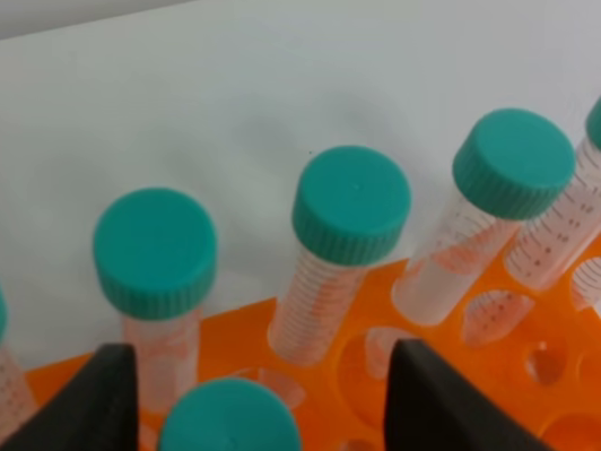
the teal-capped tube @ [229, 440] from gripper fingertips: 3.1 cm
